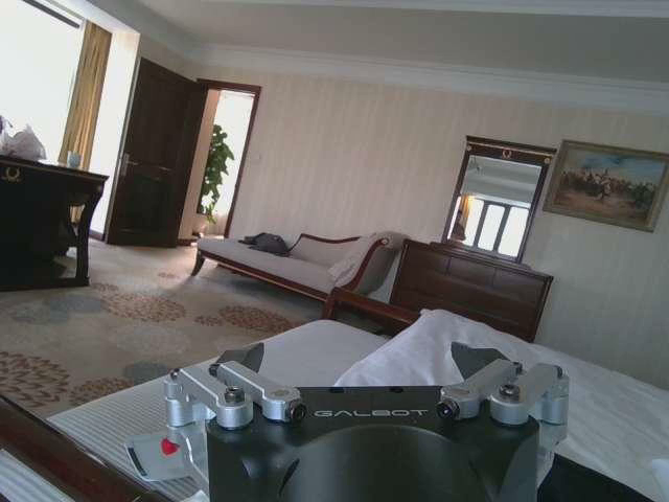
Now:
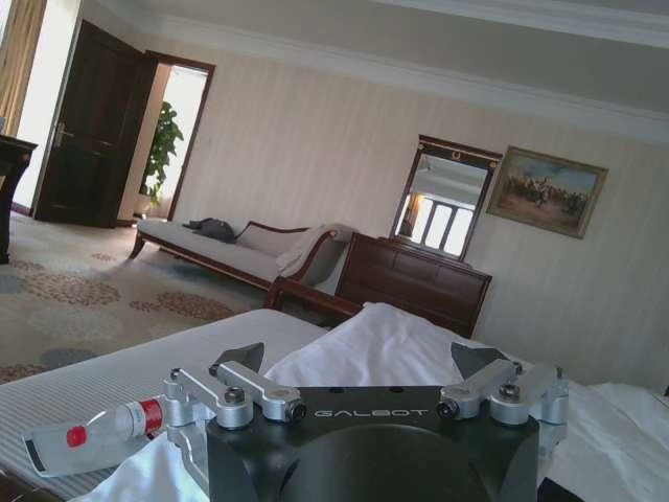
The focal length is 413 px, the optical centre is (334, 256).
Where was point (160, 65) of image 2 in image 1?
[210, 91]
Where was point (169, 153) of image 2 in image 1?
[222, 172]
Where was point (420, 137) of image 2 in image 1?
[468, 138]
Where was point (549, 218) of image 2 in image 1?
[613, 211]
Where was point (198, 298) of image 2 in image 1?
[256, 311]
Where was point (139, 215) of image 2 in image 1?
[197, 234]
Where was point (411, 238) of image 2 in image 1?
[463, 242]
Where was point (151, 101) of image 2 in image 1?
[203, 126]
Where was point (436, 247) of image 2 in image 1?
[490, 249]
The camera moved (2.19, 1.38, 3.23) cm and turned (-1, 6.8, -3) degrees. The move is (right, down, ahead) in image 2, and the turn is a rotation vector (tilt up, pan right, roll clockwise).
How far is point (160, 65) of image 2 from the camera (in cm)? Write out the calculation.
Match in image 1: (210, 91)
Lens distortion: small
With the camera's turn undone = (210, 91) rotated by (1, -6.8, 3) degrees = (163, 67)
Parallax in x = 163 - 160 = 3 px, too small to triangulate
Estimated depth ≈ 457.2 cm
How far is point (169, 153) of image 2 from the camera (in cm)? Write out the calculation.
Match in image 1: (222, 172)
Lens distortion: small
With the camera's turn undone = (222, 172) rotated by (1, -6.8, 3) degrees = (172, 154)
Parallax in x = 172 - 169 = 3 px, too small to triangulate
Estimated depth ≈ 505.2 cm
